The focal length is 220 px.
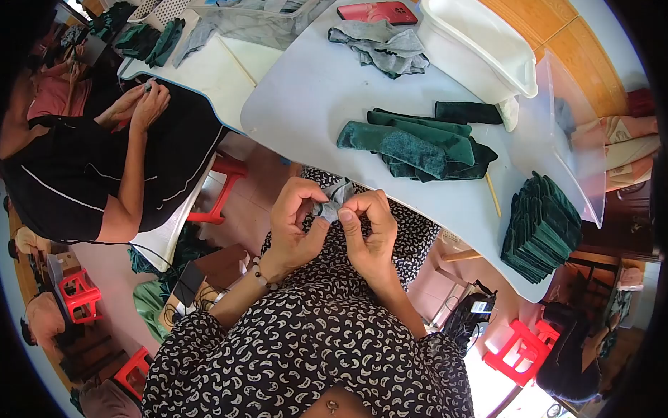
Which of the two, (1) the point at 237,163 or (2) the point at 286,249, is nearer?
(2) the point at 286,249

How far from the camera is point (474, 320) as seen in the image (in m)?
0.72

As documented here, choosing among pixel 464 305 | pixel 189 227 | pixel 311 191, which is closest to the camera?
pixel 311 191

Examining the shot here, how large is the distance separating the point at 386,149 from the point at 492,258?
0.985ft

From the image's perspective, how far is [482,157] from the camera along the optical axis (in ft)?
1.05

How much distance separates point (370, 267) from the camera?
0.901 feet

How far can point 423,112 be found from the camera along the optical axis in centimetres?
33.0

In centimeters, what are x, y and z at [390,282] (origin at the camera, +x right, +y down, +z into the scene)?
(8.2, 10.7, 30.2)

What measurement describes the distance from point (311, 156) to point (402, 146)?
5.25 inches

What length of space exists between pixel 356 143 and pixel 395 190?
0.09m

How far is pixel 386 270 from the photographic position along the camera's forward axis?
0.29 metres

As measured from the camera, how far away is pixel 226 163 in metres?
0.90

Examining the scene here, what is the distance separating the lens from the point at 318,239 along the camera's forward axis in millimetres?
266

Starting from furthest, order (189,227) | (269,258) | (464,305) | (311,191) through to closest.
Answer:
(189,227) > (464,305) > (269,258) > (311,191)

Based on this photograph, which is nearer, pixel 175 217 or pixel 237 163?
pixel 175 217

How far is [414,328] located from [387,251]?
7.37 inches

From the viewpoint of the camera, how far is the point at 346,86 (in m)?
0.32

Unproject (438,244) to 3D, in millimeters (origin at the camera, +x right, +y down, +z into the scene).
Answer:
(530, 182, 1025)

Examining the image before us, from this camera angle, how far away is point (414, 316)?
33.8cm

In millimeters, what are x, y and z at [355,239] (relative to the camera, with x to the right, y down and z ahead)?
(26, 37, 267)

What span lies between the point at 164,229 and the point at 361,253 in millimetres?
692

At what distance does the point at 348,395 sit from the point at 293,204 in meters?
0.21
